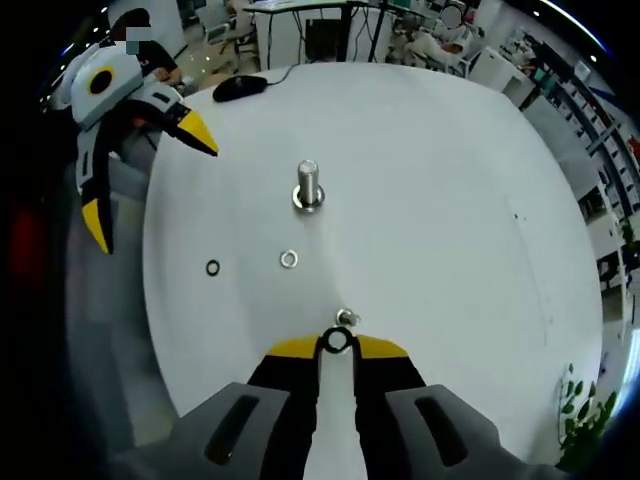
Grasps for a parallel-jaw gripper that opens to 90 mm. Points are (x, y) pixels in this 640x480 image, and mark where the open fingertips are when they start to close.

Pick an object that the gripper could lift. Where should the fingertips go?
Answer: [[288, 188], [329, 186]]

